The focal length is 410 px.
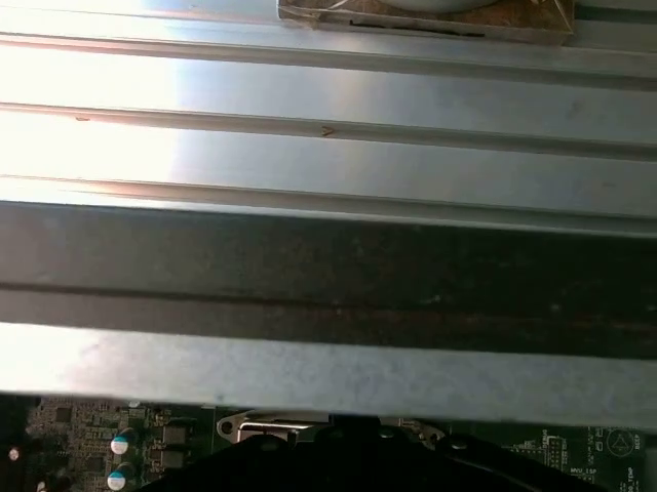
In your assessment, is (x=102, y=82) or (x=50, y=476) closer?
(x=50, y=476)

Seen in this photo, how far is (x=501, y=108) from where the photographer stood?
0.22m

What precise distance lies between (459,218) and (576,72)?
10.7 centimetres

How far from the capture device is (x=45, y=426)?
0.18 metres

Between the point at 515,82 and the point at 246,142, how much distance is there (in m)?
0.15

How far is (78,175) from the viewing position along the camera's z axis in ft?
0.71

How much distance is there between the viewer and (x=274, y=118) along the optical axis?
0.728 ft

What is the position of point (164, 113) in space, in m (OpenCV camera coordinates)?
(-0.088, -0.075, 0.220)

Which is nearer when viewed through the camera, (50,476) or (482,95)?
(50,476)

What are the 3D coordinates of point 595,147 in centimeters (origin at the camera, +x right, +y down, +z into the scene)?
(14.8, -5.7, 22.1)

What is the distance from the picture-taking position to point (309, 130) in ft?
0.73

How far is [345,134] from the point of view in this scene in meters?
0.22

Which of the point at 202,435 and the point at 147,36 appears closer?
the point at 202,435

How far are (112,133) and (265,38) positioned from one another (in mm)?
99

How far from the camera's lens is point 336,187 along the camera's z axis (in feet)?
0.72

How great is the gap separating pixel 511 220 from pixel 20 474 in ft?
0.87

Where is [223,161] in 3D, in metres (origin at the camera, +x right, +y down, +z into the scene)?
(-0.055, -0.048, 0.219)

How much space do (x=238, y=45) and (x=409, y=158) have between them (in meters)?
0.11

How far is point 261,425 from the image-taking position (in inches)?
7.09

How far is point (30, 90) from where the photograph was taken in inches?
8.62

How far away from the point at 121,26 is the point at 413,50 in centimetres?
16.2
